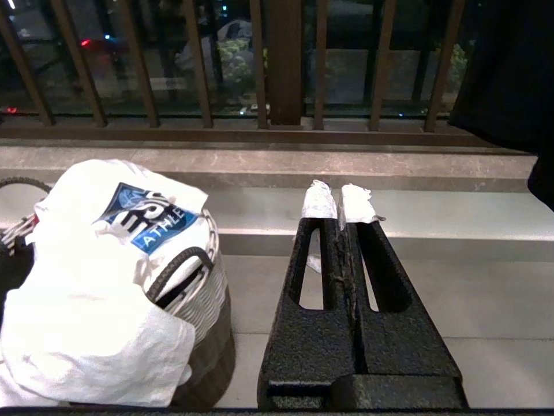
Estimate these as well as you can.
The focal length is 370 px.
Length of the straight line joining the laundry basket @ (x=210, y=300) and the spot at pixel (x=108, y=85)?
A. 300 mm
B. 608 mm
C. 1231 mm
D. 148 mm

B

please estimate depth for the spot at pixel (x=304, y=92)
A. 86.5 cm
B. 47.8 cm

A

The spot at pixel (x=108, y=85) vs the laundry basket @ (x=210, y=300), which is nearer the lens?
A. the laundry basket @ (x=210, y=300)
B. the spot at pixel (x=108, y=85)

A

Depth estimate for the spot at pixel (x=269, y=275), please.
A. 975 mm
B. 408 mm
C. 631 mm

A

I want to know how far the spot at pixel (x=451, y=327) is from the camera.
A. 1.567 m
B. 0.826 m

B

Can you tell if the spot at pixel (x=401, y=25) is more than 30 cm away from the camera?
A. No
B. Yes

B

